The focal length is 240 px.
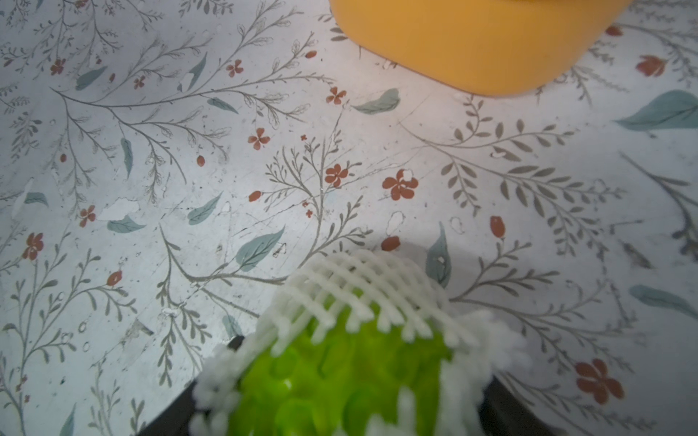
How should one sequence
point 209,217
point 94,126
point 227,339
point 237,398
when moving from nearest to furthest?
point 237,398, point 227,339, point 209,217, point 94,126

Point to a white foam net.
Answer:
(362,286)

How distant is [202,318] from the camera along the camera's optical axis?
0.434 feet

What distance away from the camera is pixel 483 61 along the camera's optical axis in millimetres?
106

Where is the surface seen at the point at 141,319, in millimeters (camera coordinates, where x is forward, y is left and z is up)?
(140, 118, -57)

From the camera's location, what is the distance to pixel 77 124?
0.198 metres

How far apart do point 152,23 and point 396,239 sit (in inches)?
10.76

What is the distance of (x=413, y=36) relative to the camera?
0.116 m

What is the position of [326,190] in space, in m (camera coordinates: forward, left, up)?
(0.137, 0.011, 0.012)

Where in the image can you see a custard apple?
(339,382)

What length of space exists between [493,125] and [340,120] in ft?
0.274

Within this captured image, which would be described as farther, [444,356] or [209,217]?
[209,217]

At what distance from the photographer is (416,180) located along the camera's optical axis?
0.419 feet

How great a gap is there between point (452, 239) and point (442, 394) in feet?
0.229

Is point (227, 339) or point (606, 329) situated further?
point (227, 339)

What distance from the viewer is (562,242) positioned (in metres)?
0.107

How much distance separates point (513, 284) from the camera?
107mm

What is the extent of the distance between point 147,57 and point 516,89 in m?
0.269

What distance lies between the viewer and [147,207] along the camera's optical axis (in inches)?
6.31
